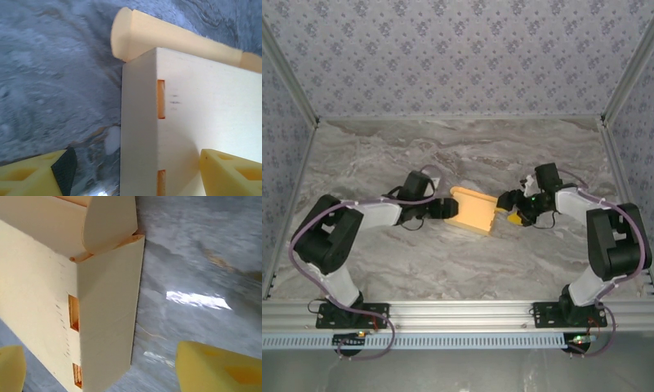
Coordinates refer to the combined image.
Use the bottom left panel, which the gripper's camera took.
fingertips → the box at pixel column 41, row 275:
1.9 in
